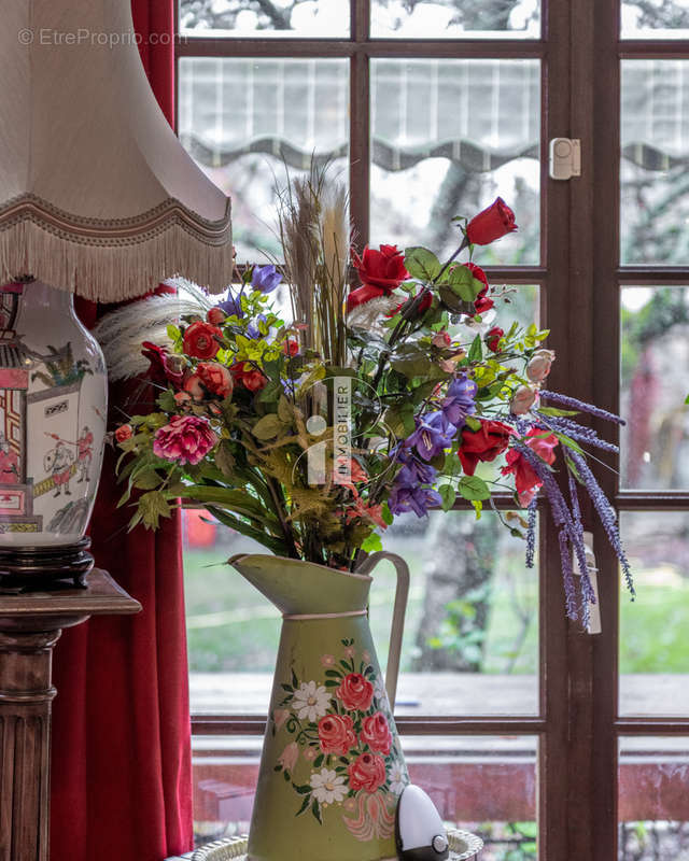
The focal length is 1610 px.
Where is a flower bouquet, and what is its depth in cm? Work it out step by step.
Position in the image: (354, 396)
Edge pixels: (113, 362), (617, 422)
Size in the image = √((617 - 113)² + (422 - 362)²) = 508 px
Physical size ≈ 58.9 cm
Depth = focal length × physical size / size in the image = 1610 × 58.9 / 508 = 186.7 cm
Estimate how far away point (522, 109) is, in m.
2.392
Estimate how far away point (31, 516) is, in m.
1.841
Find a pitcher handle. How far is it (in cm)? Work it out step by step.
Position in the image: (395, 616)
Edge pixels: (390, 553), (394, 707)
Size in the image = √((394 - 390)² + (707 - 553)²) = 154 px
Physical size ≈ 18.7 cm
Depth = focal length × physical size / size in the image = 1610 × 18.7 / 154 = 195.5 cm
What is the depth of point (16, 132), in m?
1.783
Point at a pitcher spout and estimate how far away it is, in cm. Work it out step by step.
Position in the image: (304, 584)
Edge pixels: (227, 563), (367, 601)
Size in the image = √((367 - 227)² + (601 - 563)²) = 145 px
Physical size ≈ 16.7 cm
Depth = focal length × physical size / size in the image = 1610 × 16.7 / 145 = 185.4 cm
